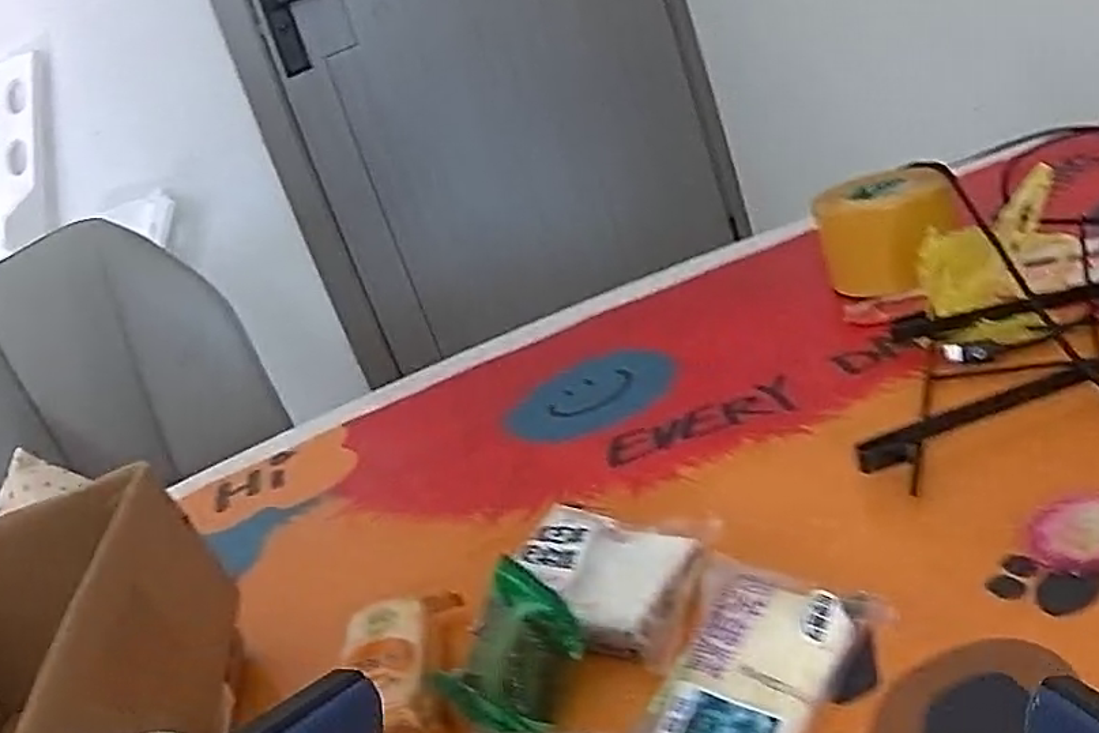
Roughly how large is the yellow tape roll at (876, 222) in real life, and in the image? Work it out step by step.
Actual size ≈ 7.5 cm
Edges: (823, 250), (956, 217)
Apparent size = √((956 − 823)² + (250 − 217)²) = 137 px
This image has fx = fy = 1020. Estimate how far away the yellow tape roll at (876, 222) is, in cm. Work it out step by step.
Depth = focal length × actual size ÷ apparent size = 1020 × 7.5 ÷ 137 = 55.8 cm
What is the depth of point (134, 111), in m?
1.665
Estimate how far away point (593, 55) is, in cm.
193.4
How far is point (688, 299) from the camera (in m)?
0.617
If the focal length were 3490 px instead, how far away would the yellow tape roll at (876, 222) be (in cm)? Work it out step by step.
Depth = focal length × actual size ÷ apparent size = 3490 × 7.5 ÷ 137 = 191.1 cm
